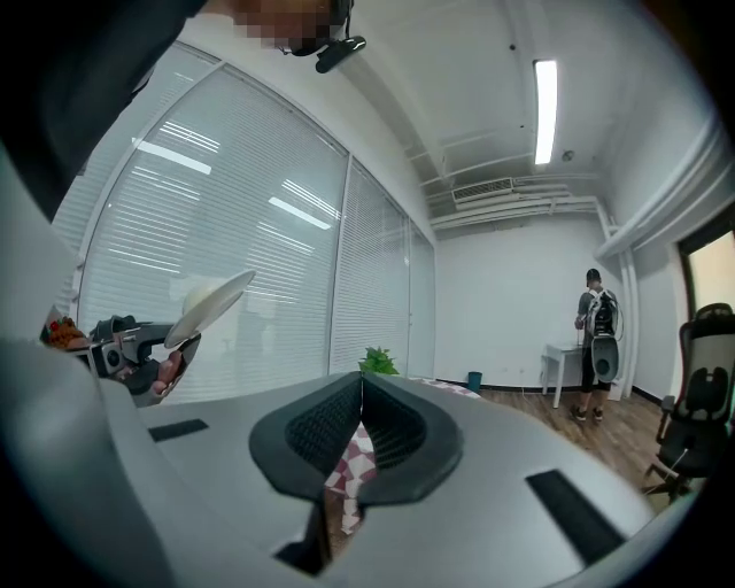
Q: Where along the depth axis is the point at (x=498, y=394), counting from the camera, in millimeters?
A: Maybe 1974 millimeters.
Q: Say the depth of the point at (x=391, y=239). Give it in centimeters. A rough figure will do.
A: Around 165 centimeters.
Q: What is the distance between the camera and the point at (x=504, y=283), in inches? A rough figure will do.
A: 93 inches or so.
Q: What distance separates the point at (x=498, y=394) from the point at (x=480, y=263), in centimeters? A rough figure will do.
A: Roughly 213 centimeters in a straight line.
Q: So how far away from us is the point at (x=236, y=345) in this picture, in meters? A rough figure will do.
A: It's 0.58 meters away.
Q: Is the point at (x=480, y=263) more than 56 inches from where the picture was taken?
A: Yes.
